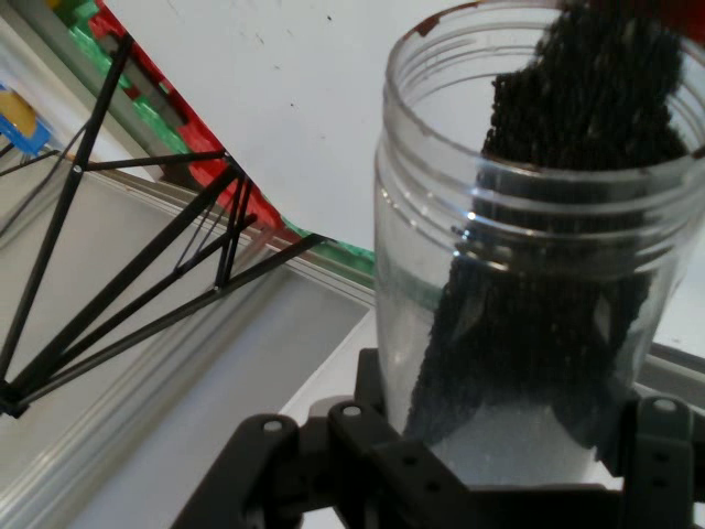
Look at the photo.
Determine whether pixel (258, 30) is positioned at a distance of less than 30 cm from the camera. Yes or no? no
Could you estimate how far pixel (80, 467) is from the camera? 108.7 cm
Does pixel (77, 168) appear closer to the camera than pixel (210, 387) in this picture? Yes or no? yes
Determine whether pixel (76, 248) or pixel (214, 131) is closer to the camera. pixel (214, 131)
